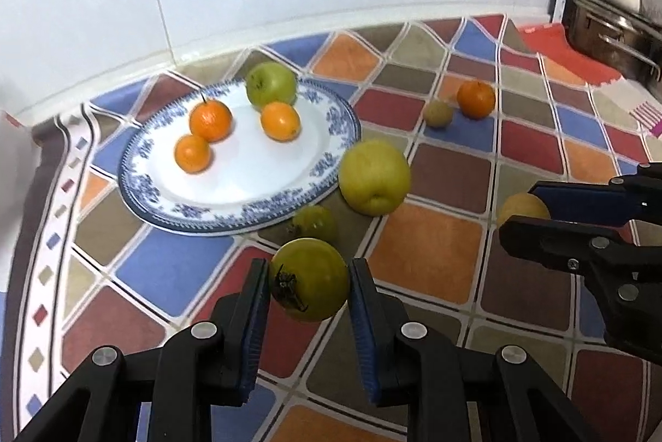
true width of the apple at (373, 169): 4.7 centimeters
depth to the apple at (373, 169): 20.4 centimeters
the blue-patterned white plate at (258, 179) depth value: 26.2 centimeters
